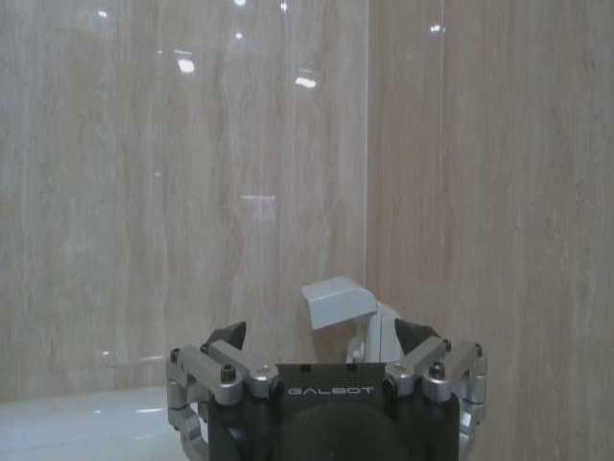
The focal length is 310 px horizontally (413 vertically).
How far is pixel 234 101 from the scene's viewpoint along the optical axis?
51.7cm

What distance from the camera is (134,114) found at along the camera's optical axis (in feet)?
1.580

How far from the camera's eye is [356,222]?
1.790 feet

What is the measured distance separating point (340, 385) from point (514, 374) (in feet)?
0.708

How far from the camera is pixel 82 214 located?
0.456 metres

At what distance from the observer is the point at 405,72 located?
1.445 feet

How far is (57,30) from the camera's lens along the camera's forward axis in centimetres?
46.4

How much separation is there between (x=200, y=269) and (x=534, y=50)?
0.450m

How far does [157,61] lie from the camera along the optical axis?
0.494 m

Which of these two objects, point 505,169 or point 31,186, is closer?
point 505,169

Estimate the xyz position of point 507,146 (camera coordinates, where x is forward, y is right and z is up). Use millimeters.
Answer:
(267, 169, 60)

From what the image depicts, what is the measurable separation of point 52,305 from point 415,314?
53.8cm

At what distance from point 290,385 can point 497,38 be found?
29.6cm

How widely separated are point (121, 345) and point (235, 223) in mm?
231

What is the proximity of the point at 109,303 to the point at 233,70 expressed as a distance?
33.9 centimetres

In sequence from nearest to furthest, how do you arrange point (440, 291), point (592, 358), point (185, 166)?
point (592, 358)
point (440, 291)
point (185, 166)

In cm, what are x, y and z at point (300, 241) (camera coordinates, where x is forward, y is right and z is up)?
(52.4, -1.7, -0.3)

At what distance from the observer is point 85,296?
1.543 ft

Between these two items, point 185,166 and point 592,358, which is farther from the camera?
point 185,166

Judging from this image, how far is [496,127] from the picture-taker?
10.93 inches

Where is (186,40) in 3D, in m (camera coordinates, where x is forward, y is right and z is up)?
(0.507, -0.204, 0.244)

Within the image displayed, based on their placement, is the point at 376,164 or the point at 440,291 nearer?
the point at 440,291

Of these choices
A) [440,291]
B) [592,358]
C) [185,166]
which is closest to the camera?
[592,358]
